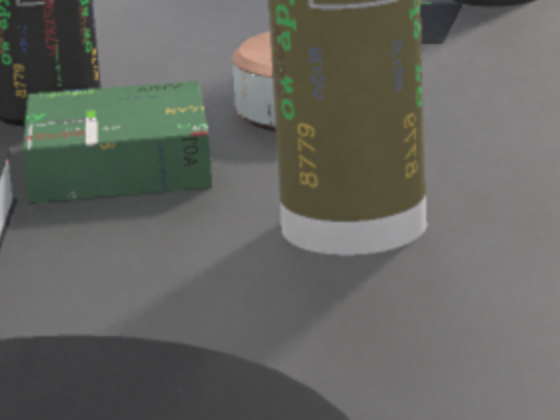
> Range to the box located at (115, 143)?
33.4 inches
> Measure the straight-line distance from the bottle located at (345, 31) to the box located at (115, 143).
6.0 inches
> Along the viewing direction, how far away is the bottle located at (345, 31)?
29.2 inches
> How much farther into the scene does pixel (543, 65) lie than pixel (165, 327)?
11.3 inches
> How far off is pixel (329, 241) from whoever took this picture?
30.6 inches
